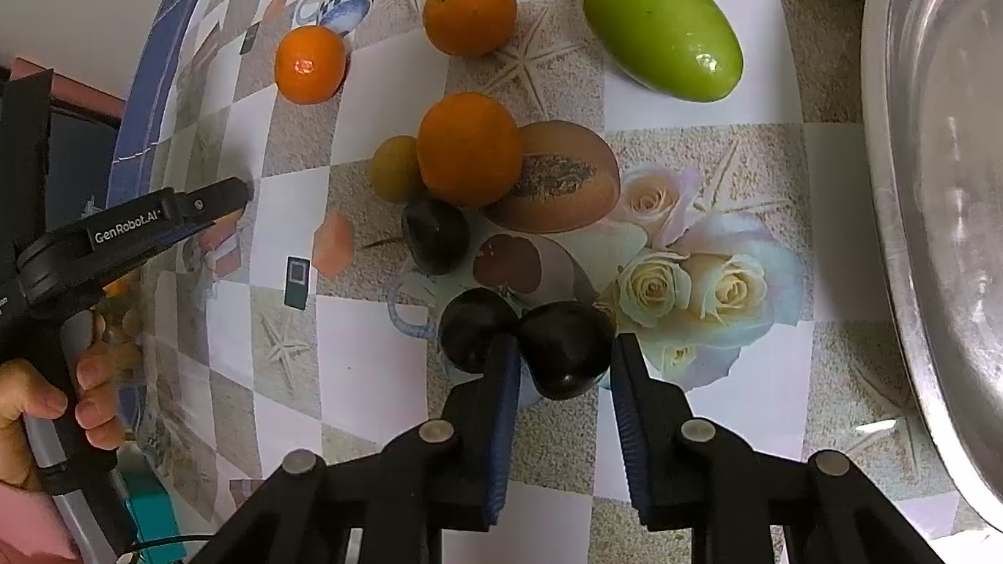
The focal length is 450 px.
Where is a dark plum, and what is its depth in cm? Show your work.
Location: (434, 225)
Edges: (419, 199), (453, 267)
Span in pixels = √((453 - 419)² + (267 - 199)²) = 76 px
True span ≈ 2.5 cm
Distance from the camera = focal length × true span / span in pixels = 450 × 2.5 / 76 = 14.8 cm
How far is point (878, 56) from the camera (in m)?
0.088
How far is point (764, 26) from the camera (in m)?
0.130
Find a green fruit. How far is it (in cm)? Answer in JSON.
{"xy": [665, 31], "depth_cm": 11.1}
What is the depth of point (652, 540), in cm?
12.2
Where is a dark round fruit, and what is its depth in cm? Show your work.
Location: (563, 338)
Edges: (552, 303), (586, 389)
Span in pixels = √((586 - 552)² + (389 - 303)²) = 92 px
True span ≈ 2.7 cm
Distance from the camera = focal length × true span / span in pixels = 450 × 2.7 / 92 = 13.2 cm
